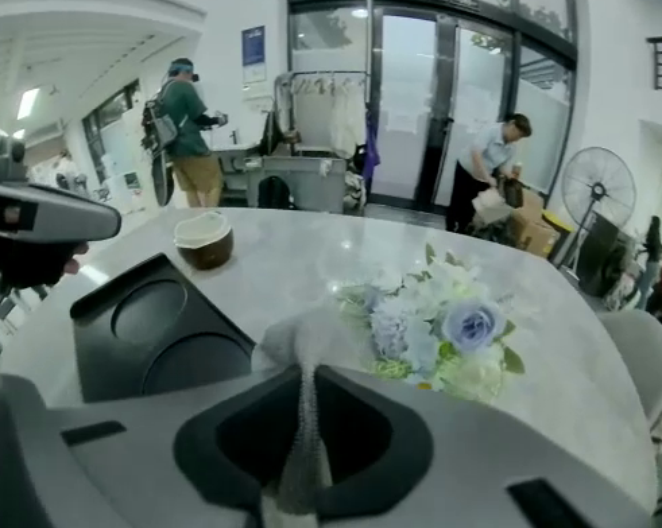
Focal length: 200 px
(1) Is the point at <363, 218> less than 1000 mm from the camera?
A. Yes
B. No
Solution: A
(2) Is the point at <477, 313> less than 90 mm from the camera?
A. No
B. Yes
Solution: A
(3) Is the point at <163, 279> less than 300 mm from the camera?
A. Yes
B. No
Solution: A
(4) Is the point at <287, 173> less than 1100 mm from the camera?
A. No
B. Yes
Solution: A
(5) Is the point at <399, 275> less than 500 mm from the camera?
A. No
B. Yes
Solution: B
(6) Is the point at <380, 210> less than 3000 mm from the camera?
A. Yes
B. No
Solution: A
